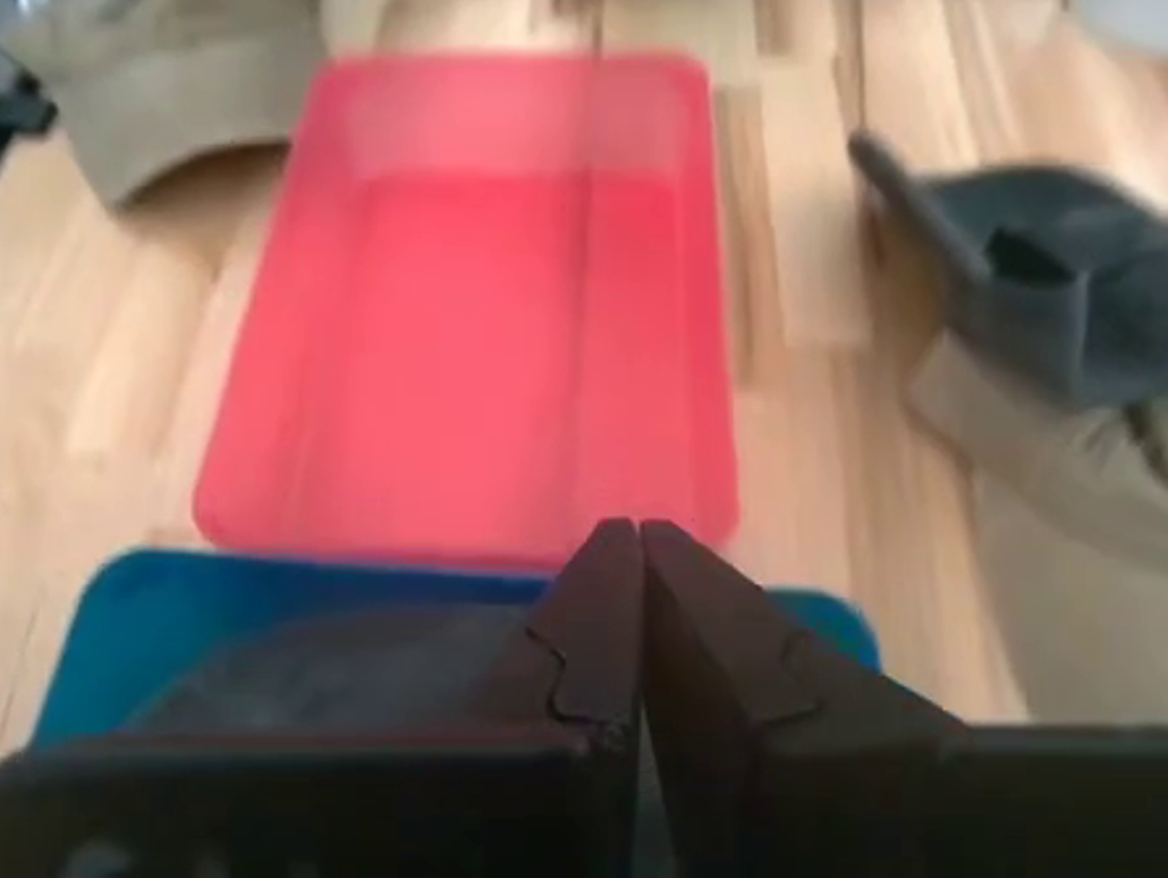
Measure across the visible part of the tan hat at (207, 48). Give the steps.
Physical size ≈ 15.7 cm
Opposite edges: (60, 106), (316, 6)
Size in the image = √((316 − 60)² + (106 − 6)²) = 275 px
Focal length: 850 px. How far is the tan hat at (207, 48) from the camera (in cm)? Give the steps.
Distance = focal length × physical size ÷ size in the image = 850 × 15.7 ÷ 275 = 48.5 cm
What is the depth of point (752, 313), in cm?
40.7
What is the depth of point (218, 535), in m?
0.292
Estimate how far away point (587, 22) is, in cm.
52.1
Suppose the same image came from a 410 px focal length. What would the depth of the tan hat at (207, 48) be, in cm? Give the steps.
Distance = focal length × physical size ÷ size in the image = 410 × 15.7 ÷ 275 = 23.4 cm
